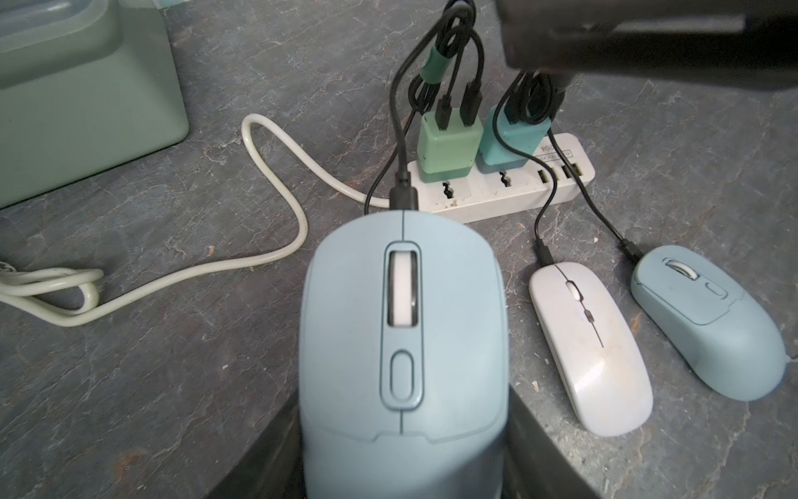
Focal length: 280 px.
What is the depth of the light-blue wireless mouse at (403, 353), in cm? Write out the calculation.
Physical size ≈ 5.5 cm
Opposite edges: (298, 353), (508, 353)
Apparent size = 508 - 298 = 210 px
Depth = focal length · physical size / apparent size = 280 · 5.5 / 210 = 7.3 cm
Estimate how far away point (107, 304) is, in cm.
19.7
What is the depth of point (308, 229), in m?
0.240
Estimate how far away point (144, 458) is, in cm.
17.9
